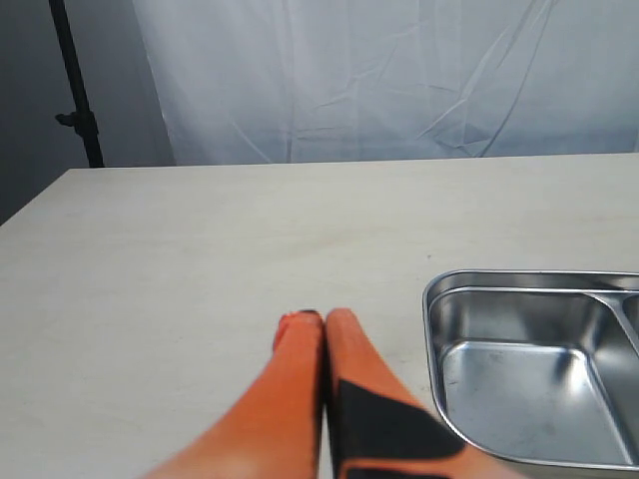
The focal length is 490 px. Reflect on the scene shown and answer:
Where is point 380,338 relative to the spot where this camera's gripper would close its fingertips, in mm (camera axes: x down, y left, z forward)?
(65, -49, 275)

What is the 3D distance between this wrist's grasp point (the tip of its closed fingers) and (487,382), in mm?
278

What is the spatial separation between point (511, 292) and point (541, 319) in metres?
0.034

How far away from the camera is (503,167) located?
64.4 cm

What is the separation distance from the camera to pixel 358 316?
417 mm

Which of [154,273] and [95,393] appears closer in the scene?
[95,393]

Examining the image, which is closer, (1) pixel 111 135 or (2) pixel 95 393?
(2) pixel 95 393

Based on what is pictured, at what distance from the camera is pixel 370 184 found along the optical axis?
0.625 meters

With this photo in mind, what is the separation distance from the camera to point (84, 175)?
70.0 cm

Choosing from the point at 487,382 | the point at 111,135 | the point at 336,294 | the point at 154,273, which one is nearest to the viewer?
the point at 487,382

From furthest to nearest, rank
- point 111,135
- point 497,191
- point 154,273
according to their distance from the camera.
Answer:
point 111,135 > point 497,191 > point 154,273

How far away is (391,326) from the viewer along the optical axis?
405mm

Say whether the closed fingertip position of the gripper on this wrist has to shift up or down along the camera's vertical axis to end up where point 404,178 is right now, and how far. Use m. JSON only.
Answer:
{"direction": "up", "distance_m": 0.083}

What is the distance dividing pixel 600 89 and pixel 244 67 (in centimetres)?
49.5

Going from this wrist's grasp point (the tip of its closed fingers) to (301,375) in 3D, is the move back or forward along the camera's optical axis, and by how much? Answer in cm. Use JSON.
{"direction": "back", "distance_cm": 3.4}

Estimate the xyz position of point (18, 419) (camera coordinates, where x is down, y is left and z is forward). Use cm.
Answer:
(14.1, 20.9, 34.7)

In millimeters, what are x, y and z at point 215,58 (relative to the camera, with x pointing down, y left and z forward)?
(-227, 147, 704)

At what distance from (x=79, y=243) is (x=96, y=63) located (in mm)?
320

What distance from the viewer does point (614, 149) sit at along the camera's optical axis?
72.1 cm

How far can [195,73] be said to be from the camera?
0.718 metres

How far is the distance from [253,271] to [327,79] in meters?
0.345

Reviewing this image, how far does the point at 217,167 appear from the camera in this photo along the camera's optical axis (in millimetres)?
697

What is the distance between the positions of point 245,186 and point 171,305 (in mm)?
234

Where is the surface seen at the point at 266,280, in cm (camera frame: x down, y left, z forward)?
(6.0, 4.9, 46.5)

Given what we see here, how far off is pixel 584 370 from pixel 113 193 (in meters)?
0.559

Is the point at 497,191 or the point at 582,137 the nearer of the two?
the point at 497,191

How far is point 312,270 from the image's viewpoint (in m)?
0.475
